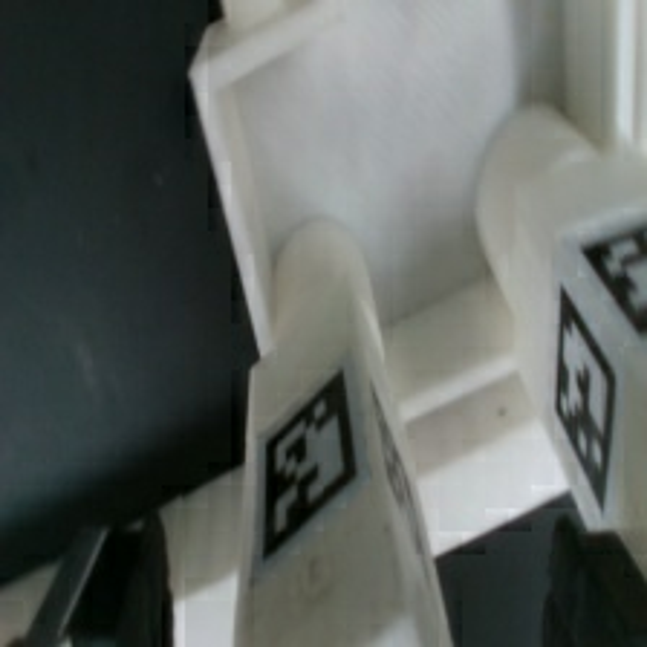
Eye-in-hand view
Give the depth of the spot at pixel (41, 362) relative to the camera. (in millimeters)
Approximately 151 millimeters.
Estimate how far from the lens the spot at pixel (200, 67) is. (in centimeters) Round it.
Its depth is about 11 centimeters.
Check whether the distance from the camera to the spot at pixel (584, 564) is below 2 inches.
no
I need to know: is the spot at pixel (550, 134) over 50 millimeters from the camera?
yes
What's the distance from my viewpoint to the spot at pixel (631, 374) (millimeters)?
Around 85 millimeters.
